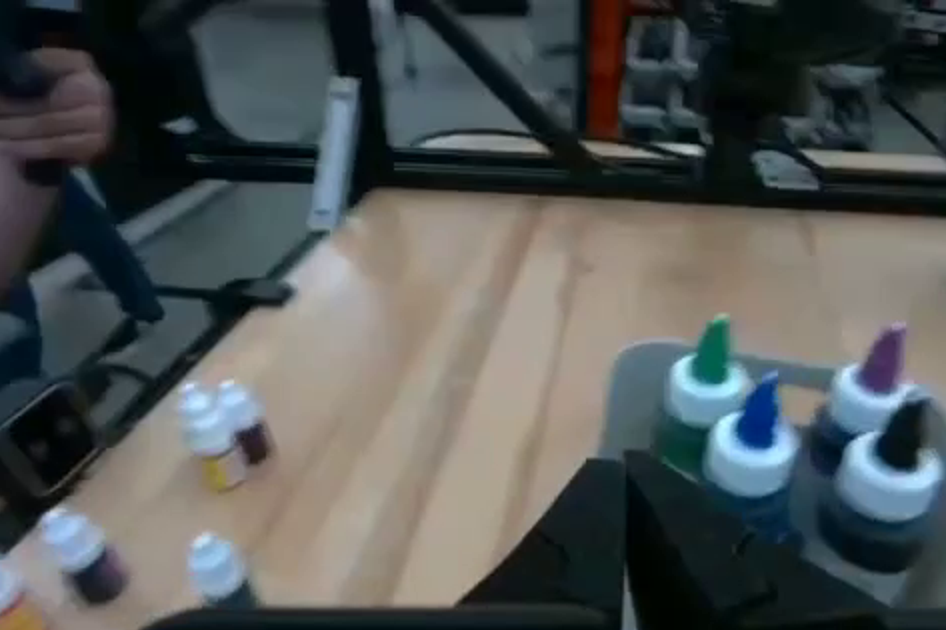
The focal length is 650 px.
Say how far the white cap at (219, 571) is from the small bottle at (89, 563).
6.5 centimeters
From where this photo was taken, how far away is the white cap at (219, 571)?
24.7 centimeters
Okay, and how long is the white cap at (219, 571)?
2.5 centimeters
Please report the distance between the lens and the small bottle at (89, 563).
26.4 centimeters
